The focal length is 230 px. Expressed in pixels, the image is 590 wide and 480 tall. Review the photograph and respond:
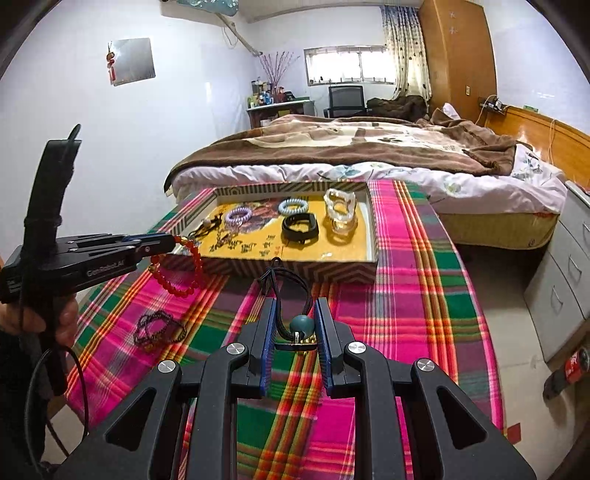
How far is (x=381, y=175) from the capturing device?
661 millimetres

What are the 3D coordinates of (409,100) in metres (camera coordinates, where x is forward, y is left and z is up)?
(1.913, -1.312, 1.654)

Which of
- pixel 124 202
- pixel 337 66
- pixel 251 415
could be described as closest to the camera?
pixel 251 415

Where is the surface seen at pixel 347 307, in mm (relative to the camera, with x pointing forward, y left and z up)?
(229, -57, -63)

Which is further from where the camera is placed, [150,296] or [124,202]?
[124,202]

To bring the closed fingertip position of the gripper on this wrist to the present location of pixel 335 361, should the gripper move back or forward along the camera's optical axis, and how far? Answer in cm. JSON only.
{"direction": "back", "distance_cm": 5.8}

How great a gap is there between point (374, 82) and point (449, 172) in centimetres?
231.2

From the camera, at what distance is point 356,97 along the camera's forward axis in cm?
223.8

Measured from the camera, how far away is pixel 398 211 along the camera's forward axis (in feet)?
1.209

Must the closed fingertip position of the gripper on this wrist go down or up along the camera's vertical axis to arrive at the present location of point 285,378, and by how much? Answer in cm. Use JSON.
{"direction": "down", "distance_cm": 7.8}

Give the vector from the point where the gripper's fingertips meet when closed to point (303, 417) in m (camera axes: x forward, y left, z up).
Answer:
(0.015, -0.007, -0.098)

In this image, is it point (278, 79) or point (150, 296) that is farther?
point (278, 79)

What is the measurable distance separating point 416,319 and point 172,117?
199.2 cm

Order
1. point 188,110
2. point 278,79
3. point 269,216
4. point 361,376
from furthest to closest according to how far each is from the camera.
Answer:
point 278,79 → point 188,110 → point 269,216 → point 361,376

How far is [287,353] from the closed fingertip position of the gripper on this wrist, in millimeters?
91

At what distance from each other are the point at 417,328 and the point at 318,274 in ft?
0.411

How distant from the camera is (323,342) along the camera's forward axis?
3.21 inches

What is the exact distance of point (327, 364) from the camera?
0.234ft

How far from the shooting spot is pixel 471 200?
573 mm

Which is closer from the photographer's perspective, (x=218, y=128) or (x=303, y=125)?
(x=303, y=125)

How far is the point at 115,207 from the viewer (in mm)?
1121

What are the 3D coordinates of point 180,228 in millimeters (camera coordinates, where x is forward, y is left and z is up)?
(373, 205, 35)

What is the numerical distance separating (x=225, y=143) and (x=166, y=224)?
27.64 inches

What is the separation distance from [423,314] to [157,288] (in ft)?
1.146

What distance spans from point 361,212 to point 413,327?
23.0cm

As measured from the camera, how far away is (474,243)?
65.0 cm

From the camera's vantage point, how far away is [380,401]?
0.048 metres
